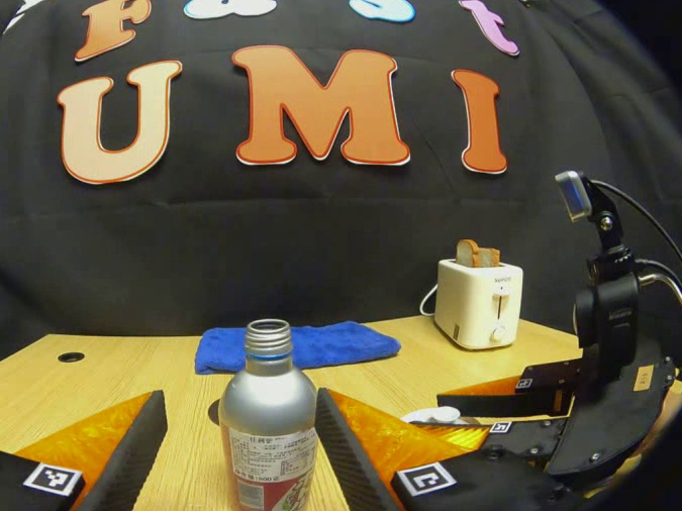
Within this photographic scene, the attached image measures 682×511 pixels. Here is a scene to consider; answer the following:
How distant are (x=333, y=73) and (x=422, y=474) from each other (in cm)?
73.5

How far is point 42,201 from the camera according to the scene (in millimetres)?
442

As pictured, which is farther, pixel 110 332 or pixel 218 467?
pixel 110 332

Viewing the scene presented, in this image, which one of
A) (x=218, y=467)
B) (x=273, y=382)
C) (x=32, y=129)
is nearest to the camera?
(x=273, y=382)

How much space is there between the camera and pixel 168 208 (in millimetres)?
534

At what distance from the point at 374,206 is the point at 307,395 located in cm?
54.9

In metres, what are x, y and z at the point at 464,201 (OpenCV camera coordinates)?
(0.296, -0.137, 0.711)

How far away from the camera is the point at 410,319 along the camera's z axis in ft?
2.443

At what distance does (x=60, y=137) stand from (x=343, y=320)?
0.775m

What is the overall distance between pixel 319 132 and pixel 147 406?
60.6 cm

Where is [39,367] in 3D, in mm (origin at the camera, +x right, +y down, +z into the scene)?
(-466, 217, 321)

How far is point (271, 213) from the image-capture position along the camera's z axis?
1.954 ft

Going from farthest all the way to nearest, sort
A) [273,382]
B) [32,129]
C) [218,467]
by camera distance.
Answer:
[32,129], [218,467], [273,382]

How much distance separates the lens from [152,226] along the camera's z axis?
1.732 feet

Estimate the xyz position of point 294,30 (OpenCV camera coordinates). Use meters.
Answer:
(-0.051, -0.587, 0.578)

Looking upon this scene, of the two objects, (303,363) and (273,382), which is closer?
(273,382)

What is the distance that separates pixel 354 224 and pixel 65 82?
2.566 feet

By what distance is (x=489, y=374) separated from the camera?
17.46 inches

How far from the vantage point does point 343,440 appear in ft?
0.351

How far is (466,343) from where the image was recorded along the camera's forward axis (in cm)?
55.0

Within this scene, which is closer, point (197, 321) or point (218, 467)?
point (218, 467)

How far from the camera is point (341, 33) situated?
603mm

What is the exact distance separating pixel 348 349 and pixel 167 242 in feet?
1.299
